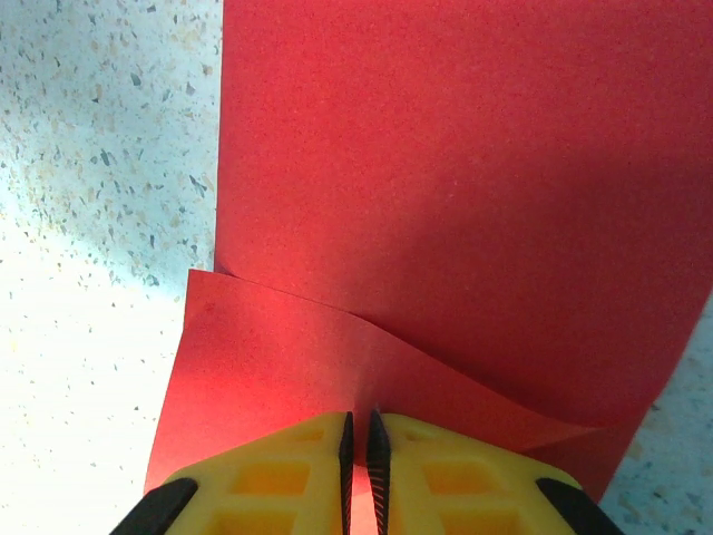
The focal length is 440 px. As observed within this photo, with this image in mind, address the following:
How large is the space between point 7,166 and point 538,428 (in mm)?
193

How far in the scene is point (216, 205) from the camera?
0.347 ft

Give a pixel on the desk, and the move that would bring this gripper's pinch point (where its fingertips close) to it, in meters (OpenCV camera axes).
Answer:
(100, 167), offset (-0.078, -0.066, 0.035)

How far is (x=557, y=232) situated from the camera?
0.068m

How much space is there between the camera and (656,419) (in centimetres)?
6.6

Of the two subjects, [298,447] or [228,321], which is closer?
[298,447]

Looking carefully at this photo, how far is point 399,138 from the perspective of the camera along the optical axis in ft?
0.257

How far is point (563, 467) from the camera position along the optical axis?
0.240 feet

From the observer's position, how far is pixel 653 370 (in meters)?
0.065

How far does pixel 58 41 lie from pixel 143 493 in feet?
0.488

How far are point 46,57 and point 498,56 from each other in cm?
13.8

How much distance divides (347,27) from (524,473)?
0.265 feet

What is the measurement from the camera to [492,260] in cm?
7.4

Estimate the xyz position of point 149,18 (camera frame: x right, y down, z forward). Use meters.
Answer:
(-0.051, -0.062, 0.106)

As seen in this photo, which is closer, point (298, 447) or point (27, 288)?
point (298, 447)

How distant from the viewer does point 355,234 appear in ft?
0.283

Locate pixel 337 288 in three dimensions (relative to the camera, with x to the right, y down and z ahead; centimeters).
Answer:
(-0.4, 0.3, 9.1)

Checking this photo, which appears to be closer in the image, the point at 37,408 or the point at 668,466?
the point at 668,466
